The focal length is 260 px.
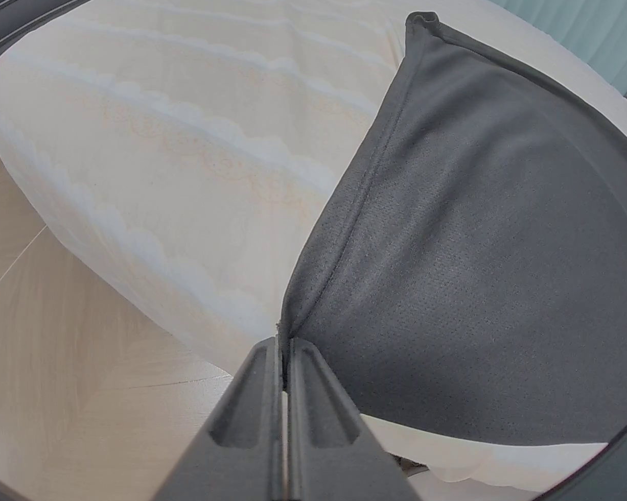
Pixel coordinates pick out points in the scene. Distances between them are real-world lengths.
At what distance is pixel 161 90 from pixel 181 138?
0.051 m

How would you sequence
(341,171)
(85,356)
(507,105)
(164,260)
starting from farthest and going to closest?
(85,356) → (507,105) → (341,171) → (164,260)

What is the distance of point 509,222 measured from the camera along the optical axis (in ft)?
0.407

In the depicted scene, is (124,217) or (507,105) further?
(507,105)

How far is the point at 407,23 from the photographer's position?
0.241 meters

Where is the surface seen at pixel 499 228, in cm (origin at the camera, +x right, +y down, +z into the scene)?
(9.6, -0.9, 12.2)

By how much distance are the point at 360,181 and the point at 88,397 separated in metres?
0.620

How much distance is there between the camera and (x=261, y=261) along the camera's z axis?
4.34 inches

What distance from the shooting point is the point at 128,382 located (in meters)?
0.413

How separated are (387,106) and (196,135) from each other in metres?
0.122

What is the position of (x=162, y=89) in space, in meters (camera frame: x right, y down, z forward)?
(-0.098, -0.103, 0.134)

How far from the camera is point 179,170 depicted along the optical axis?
0.116m

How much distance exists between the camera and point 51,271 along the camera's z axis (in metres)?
0.451

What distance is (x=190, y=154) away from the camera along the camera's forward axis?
0.120 m

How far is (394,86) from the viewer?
0.168 m

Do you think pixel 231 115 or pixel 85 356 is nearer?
pixel 231 115

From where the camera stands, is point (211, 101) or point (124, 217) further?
point (211, 101)

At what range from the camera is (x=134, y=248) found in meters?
0.112

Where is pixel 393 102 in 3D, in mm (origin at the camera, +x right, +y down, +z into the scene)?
(56, -98, 159)

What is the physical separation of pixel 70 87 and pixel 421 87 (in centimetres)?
27.4

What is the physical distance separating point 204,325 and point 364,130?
0.140m

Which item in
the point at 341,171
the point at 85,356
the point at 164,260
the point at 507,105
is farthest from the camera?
the point at 85,356

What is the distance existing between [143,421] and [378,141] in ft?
1.888
